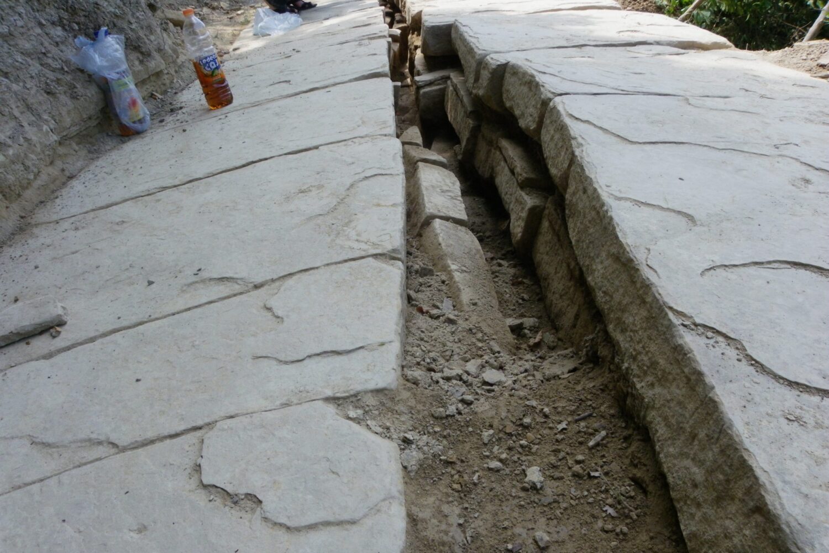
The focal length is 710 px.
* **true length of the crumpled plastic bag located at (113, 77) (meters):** 0.2
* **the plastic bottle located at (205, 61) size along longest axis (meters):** 0.2
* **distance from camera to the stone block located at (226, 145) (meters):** 1.4
